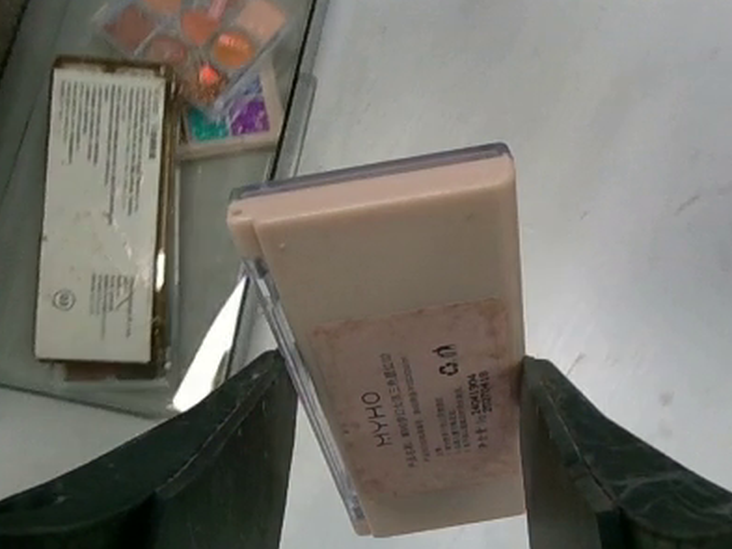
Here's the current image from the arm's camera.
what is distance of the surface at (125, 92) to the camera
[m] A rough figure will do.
About 0.32 m

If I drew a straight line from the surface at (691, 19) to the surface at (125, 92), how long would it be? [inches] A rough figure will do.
About 12 in

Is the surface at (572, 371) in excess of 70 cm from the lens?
No

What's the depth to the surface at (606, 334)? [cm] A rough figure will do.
About 35 cm

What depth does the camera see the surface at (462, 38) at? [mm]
About 380 mm

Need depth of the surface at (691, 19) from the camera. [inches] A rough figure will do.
About 15 in

